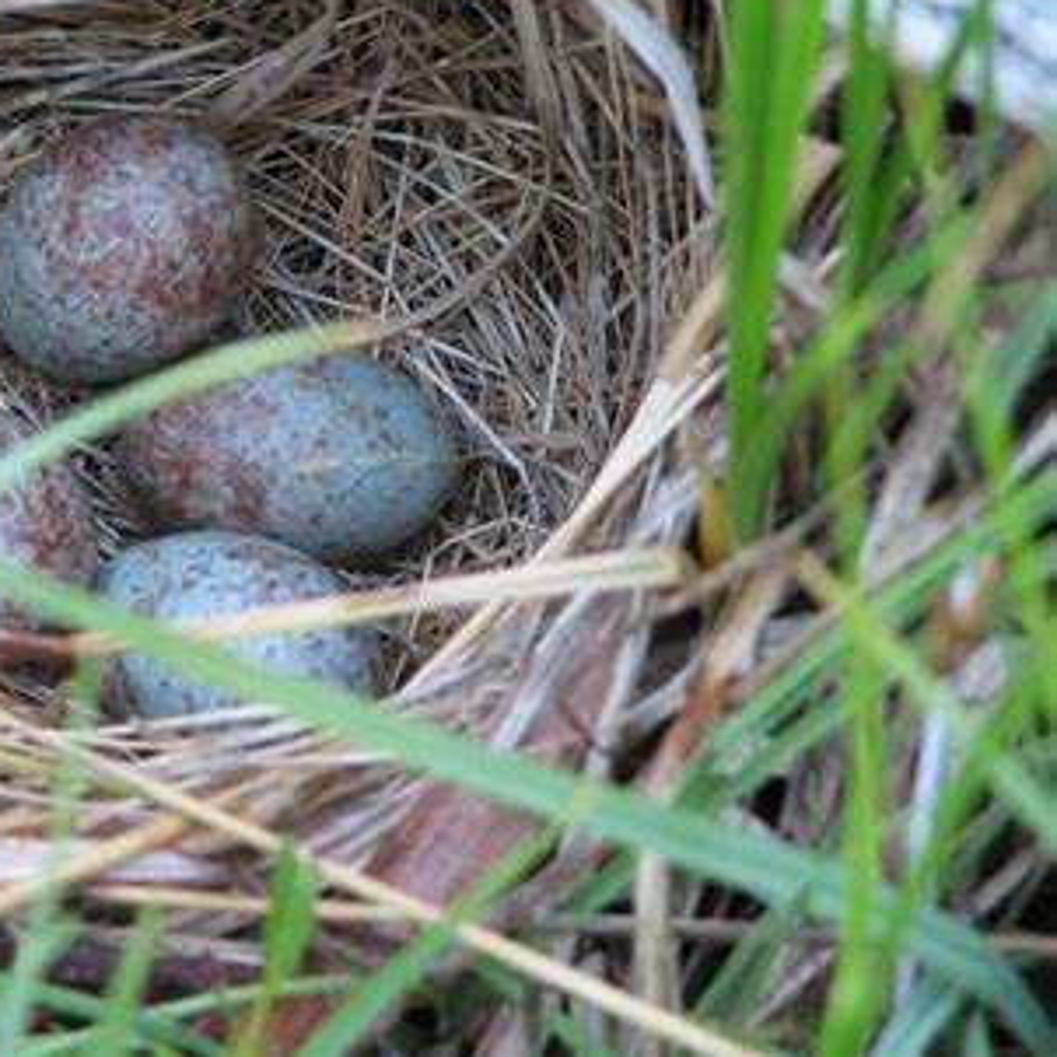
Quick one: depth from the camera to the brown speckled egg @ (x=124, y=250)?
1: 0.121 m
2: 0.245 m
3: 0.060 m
2
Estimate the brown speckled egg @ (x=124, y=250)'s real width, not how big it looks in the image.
0.014 m
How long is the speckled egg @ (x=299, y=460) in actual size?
0.020 m
